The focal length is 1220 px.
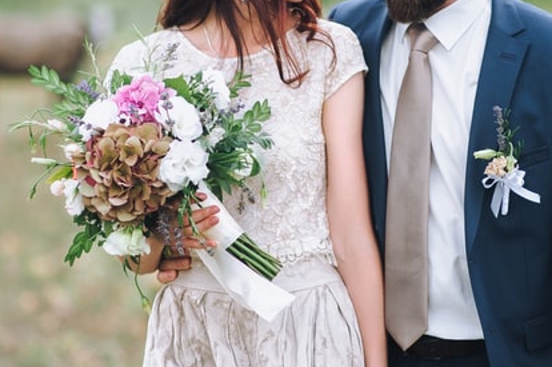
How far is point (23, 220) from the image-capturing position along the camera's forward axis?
1045 centimetres

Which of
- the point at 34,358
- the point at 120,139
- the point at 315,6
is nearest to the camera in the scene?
the point at 120,139

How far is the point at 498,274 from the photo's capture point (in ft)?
11.1

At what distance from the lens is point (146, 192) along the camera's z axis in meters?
3.10

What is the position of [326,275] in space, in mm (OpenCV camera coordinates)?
(143, 261, 3467)

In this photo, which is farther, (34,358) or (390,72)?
(34,358)

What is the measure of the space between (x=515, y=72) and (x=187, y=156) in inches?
38.3

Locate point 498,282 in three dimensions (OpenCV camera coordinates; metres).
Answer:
(0.62, 0.28, 3.37)

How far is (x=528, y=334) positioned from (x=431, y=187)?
50cm

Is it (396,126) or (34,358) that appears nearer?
(396,126)

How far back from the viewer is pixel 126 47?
3582mm

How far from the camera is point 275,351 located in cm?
339

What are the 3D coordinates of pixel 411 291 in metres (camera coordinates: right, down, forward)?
(0.38, 0.31, 3.44)

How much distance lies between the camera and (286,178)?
344 centimetres

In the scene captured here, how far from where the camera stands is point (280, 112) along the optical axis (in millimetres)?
3445

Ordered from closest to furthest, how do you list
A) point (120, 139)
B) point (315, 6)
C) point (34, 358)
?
1. point (120, 139)
2. point (315, 6)
3. point (34, 358)

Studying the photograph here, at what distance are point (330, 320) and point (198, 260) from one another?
41cm

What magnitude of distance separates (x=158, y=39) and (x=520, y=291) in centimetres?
126

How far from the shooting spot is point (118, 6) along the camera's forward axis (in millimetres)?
24485

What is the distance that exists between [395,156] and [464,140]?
203 mm

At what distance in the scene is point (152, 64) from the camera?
339 cm

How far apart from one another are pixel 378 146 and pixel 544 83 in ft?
1.68
